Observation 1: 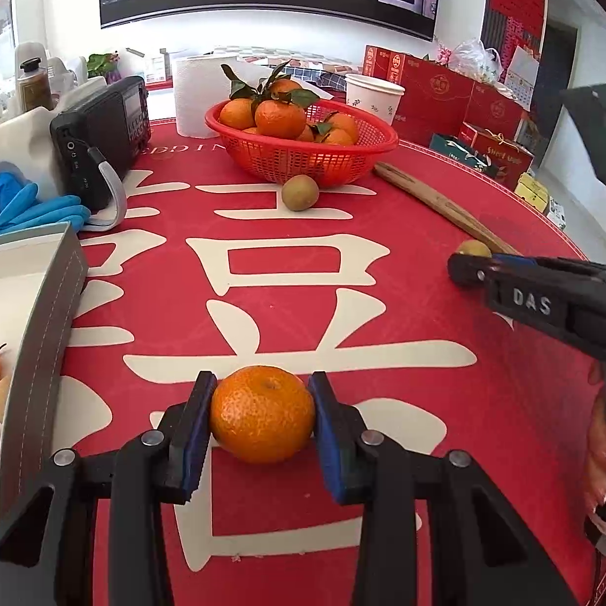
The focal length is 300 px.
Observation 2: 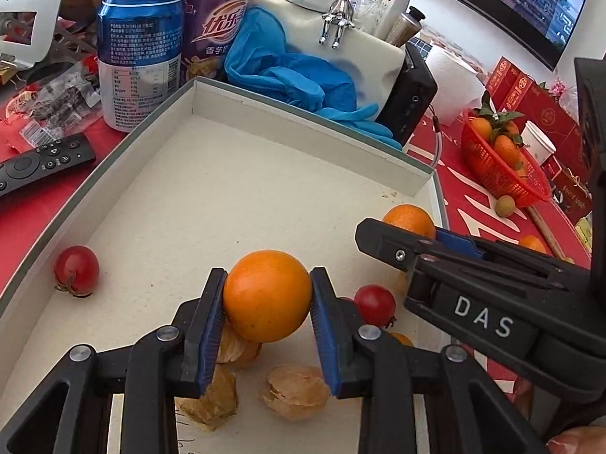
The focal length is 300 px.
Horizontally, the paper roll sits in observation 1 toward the left.
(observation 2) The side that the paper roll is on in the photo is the right.
